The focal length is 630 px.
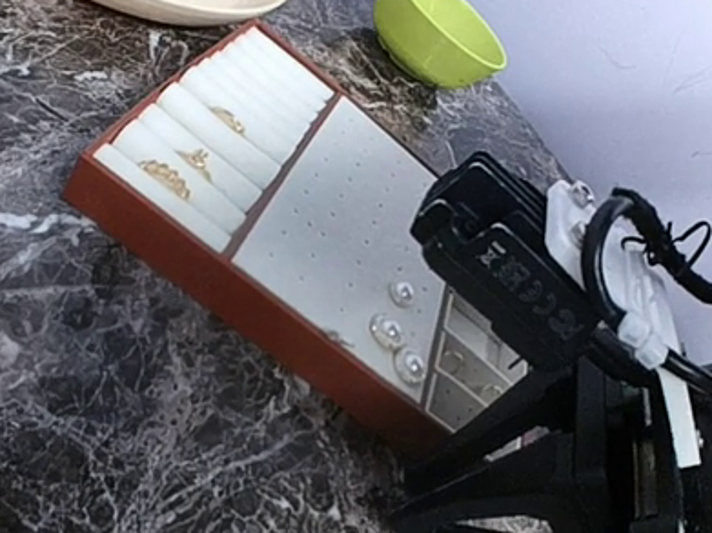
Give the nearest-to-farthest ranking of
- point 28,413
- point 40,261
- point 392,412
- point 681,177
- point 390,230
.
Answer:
point 28,413, point 40,261, point 392,412, point 390,230, point 681,177

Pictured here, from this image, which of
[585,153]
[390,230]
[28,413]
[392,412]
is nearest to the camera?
[28,413]

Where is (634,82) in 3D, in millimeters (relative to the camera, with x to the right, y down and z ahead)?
(281, -191, 575)

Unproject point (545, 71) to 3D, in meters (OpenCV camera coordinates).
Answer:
(0.200, -0.210, 0.625)

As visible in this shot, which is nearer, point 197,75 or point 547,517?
point 547,517

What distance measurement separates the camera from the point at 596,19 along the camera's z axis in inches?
22.76

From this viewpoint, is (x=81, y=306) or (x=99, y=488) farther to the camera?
(x=81, y=306)

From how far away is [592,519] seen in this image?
15.0 centimetres

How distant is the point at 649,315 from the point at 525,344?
0.04 m

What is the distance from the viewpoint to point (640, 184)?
59.8 centimetres

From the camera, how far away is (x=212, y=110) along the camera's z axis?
0.800 feet

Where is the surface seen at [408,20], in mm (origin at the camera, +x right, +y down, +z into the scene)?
(35, -167, 401)

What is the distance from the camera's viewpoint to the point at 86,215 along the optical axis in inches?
8.13

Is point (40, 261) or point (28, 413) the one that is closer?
point (28, 413)

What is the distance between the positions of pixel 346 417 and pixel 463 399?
49 millimetres

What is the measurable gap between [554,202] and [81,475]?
0.480 ft

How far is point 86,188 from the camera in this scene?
19.8cm

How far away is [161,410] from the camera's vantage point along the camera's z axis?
0.610 ft

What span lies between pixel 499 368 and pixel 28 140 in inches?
8.79

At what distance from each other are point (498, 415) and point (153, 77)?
8.18 inches

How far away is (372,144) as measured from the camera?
31.0cm

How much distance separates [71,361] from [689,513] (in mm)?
187

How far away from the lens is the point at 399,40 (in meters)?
0.42
